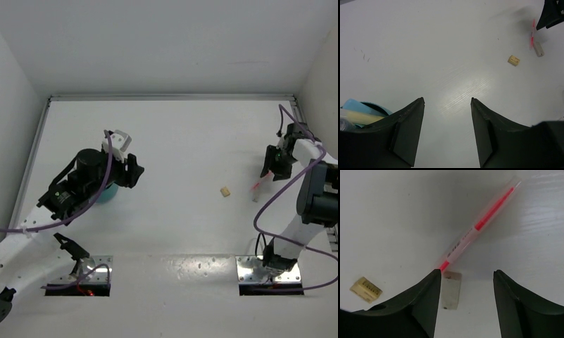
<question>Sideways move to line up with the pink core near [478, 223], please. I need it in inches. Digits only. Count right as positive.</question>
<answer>0.4</answer>
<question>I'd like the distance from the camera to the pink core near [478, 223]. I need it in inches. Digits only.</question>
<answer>6.2</answer>
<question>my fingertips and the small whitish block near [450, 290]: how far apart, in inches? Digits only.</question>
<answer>2.4</answer>
